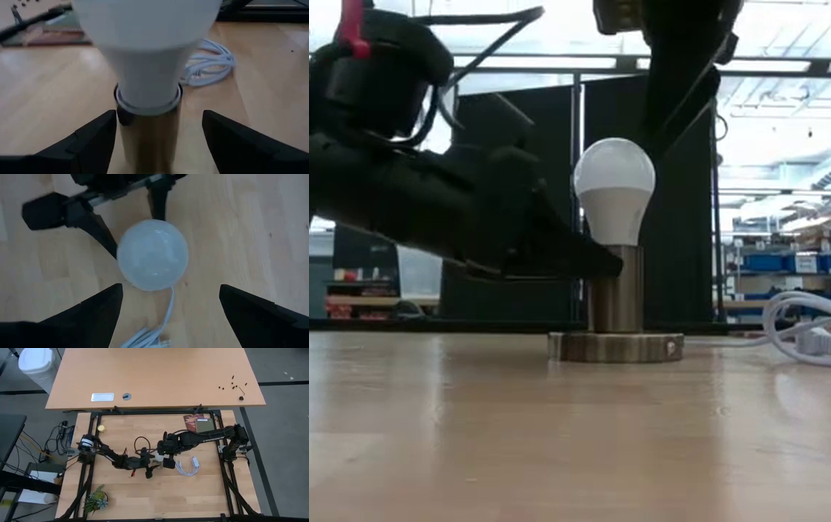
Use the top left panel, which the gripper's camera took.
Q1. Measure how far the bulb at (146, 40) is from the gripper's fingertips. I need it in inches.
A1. 2.3

